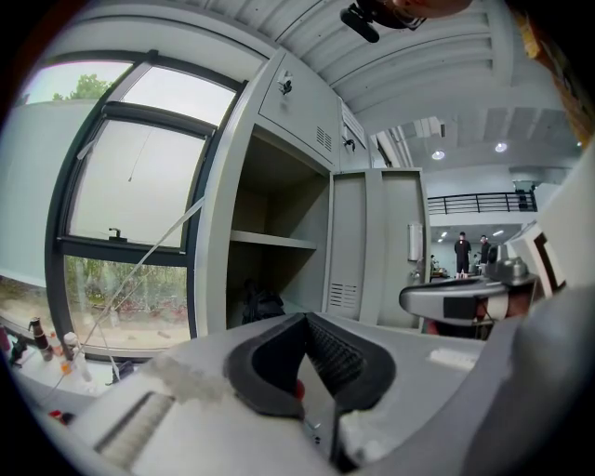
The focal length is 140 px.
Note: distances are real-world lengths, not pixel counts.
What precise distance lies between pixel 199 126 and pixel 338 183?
1.00 metres

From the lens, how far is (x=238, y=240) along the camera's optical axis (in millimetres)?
248

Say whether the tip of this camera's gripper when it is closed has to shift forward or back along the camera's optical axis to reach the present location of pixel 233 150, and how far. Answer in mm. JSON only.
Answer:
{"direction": "forward", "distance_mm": 87}

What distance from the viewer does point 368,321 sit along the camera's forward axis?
29.0 centimetres

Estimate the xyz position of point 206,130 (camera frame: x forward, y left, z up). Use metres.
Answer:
(0.689, 0.611, 0.717)

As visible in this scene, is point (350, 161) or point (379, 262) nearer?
point (379, 262)

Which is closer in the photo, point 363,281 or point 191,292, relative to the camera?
point 363,281

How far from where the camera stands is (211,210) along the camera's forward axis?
0.631 ft

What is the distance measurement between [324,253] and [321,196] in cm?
17.3

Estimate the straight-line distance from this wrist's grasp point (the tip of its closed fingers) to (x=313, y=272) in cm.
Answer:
30.6

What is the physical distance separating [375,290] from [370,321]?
78mm

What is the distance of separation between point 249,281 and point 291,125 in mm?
414

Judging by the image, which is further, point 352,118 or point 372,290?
point 352,118

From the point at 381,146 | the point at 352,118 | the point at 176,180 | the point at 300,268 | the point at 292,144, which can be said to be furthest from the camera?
the point at 381,146

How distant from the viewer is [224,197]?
19.2 cm

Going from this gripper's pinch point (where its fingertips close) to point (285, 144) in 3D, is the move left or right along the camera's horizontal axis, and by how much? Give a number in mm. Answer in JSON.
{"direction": "left", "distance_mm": 38}

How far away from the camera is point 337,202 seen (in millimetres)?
373

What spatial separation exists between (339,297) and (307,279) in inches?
4.69

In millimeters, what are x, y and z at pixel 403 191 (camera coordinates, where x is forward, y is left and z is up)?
(299, -263, 122)

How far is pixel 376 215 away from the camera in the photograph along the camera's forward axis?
314 millimetres

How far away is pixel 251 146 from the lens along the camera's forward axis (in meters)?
0.28

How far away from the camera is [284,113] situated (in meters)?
0.26

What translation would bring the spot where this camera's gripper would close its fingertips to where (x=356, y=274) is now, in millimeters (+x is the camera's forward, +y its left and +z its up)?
(221, -135, -36)

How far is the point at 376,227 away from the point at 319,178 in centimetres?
23.2

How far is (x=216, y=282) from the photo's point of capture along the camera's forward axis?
0.18 m

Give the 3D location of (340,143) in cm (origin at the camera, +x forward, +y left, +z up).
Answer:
(42.4, -14.4, 33.3)

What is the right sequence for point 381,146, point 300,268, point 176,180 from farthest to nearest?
point 381,146 > point 176,180 > point 300,268
